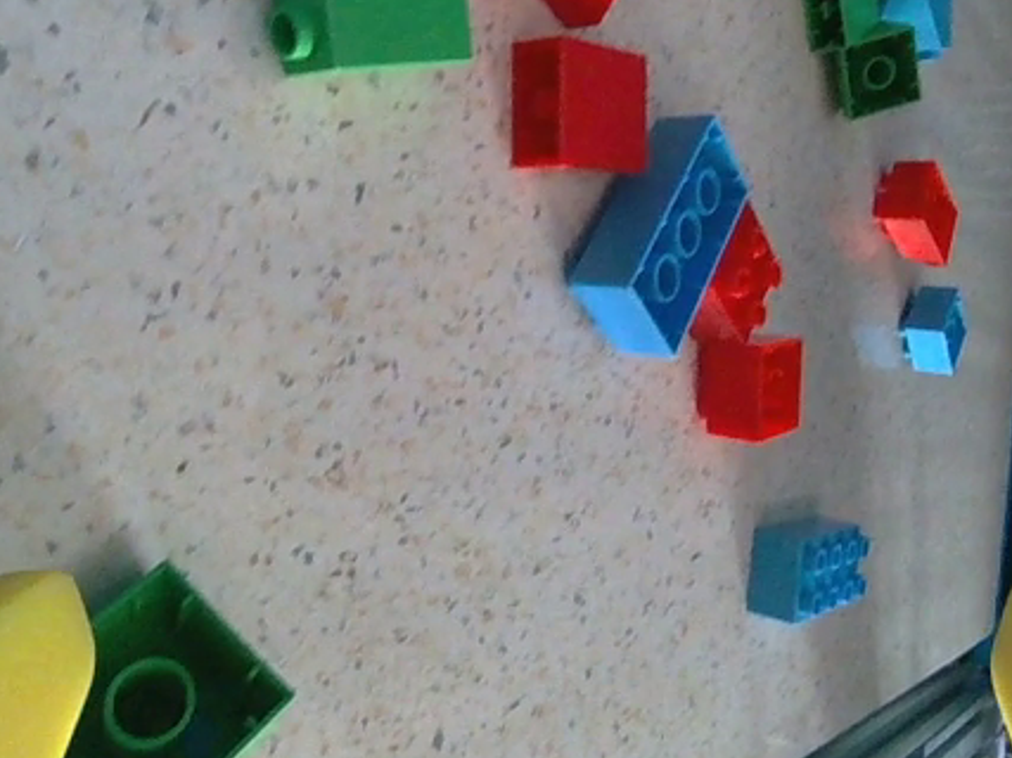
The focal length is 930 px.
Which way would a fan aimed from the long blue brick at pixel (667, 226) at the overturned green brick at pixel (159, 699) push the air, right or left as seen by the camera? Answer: Left
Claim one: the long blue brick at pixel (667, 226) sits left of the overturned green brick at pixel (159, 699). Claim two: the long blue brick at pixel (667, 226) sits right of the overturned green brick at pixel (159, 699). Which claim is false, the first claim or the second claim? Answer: The first claim
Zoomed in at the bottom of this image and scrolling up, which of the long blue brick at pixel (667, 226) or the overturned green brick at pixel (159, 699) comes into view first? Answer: The overturned green brick
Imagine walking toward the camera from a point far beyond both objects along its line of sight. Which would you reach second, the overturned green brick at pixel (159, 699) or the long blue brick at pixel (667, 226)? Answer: The overturned green brick
